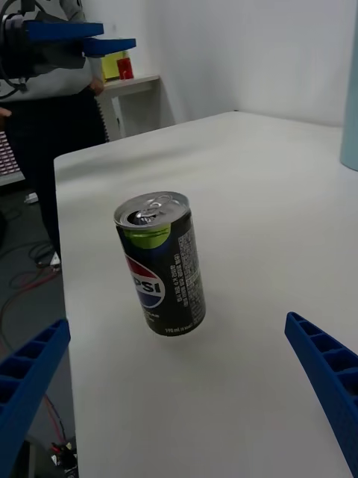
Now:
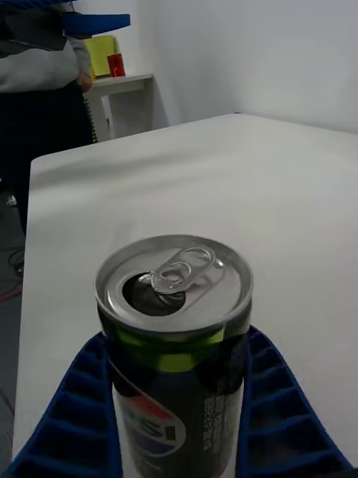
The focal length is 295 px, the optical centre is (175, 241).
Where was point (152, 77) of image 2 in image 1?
[159, 78]
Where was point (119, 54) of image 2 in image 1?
[128, 58]
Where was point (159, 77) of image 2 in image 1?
[165, 78]
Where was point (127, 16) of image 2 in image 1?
[133, 40]
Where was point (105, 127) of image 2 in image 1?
[116, 127]
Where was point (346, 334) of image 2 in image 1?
[285, 264]
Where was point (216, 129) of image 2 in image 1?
[215, 126]
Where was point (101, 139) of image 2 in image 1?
[112, 138]
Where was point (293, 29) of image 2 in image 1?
[280, 36]
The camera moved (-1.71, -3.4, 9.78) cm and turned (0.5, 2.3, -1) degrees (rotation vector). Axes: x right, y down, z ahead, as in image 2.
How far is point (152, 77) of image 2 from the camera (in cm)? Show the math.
Same point in image 1: (159, 78)
Lens distortion: small
Without the rotation = (159, 78) rotated by (-0.5, -2.3, 1) degrees = (150, 81)
Shift in y = 81 - 77 = 4 px, too small to triangulate
Depth ≈ 147.2 cm
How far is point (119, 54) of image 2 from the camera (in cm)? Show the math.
Same point in image 1: (128, 58)
Lens distortion: small
Without the rotation = (128, 58) rotated by (-0.5, -2.3, 1) degrees = (119, 59)
Shift in y = 59 - 54 = 5 px, too small to triangulate
Depth ≈ 140.1 cm
